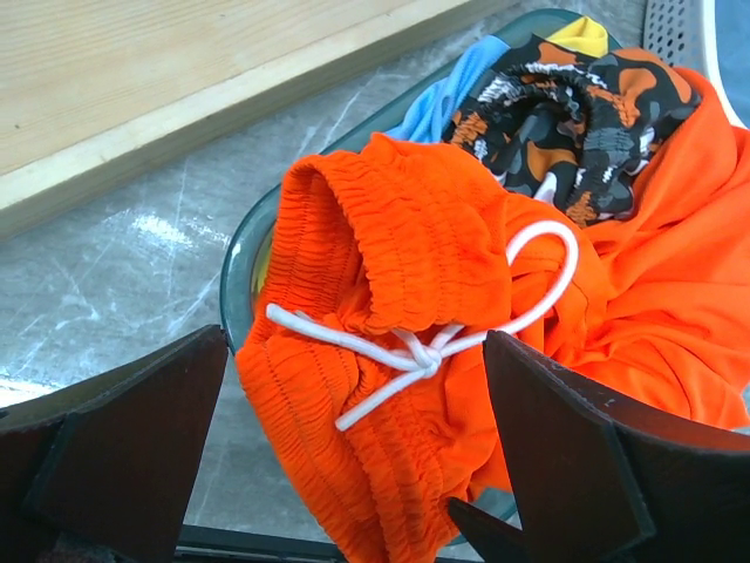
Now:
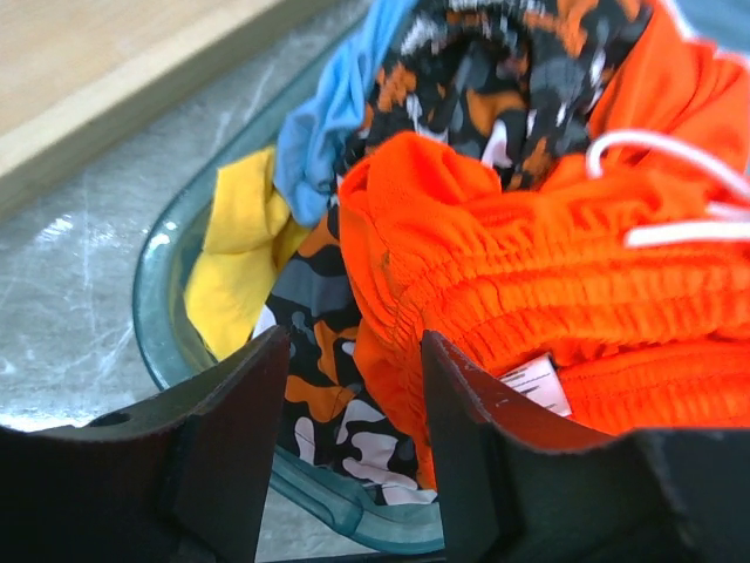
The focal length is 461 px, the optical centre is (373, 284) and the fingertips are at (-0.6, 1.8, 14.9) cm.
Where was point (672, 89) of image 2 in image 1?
[713, 166]
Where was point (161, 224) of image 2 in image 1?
[248, 216]
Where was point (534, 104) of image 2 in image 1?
[585, 163]
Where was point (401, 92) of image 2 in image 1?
[472, 134]
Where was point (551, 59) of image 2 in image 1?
[606, 126]
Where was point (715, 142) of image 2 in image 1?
[745, 219]
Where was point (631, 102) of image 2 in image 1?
[671, 173]
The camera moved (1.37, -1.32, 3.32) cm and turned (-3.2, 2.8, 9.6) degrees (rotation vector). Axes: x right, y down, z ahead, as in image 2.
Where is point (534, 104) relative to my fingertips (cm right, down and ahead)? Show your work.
Match in image 1: (585, 163)
Lens distortion: small
Without the rotation = (585, 163) rotated by (3.2, -2.8, -9.6) degrees = (537, 106)
Parallax in x = 537 − 534 = 3 px, too small to triangulate
Estimated depth ≈ 20.2 cm
Right of the camera = (x − centre x) × depth ÷ focal length = (534 − 373) × 20.2 ÷ 461 = 7.1 cm
Down from the camera = (y − centre y) × depth ÷ focal length = (104 − 284) × 20.2 ÷ 461 = -7.9 cm
From the fingertips = (right, down, depth) − fingertips = (7.1, -7.9, 20.2) − (-0.6, 1.8, 14.9) = (7.7, -9.7, 5.3) cm
If I closed now, would that point be between the fingertips? no
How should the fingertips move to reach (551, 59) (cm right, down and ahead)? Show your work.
Match in image 1: (606, 126)
Lens distortion: small
Without the rotation = (606, 126) rotated by (3.2, -2.8, -9.6) degrees = (552, 65)
Parallax in y = 65 − 59 = 6 px, too small to triangulate
Estimated depth ≈ 19.5 cm
Right of the camera ≈ 7.6 cm
Down from the camera ≈ -9.7 cm
From the fingertips = (right, down, depth) − fingertips = (7.6, -9.7, 19.5) − (-0.6, 1.8, 14.9) = (8.2, -11.5, 4.6) cm
If I closed now, would that point be between the fingertips? no
